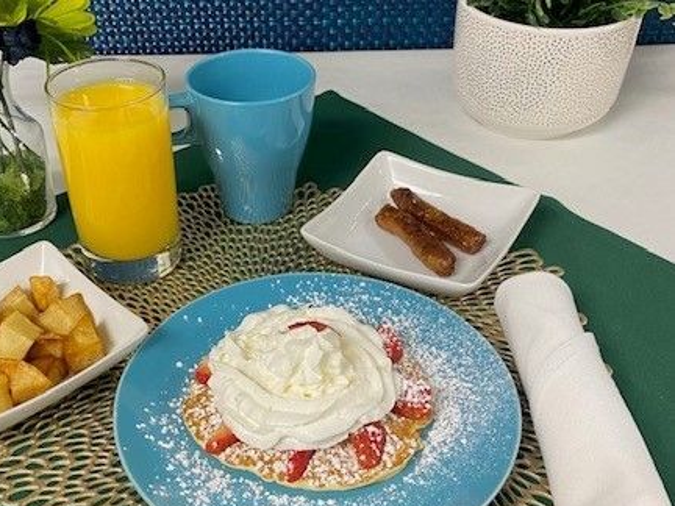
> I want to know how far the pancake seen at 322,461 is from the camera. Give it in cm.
~83.2 cm
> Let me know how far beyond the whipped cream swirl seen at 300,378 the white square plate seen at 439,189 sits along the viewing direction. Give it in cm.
~21.6 cm
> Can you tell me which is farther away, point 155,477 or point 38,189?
point 38,189
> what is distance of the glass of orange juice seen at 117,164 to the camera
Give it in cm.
~94.6 cm
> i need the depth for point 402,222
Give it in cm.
~102.3 cm
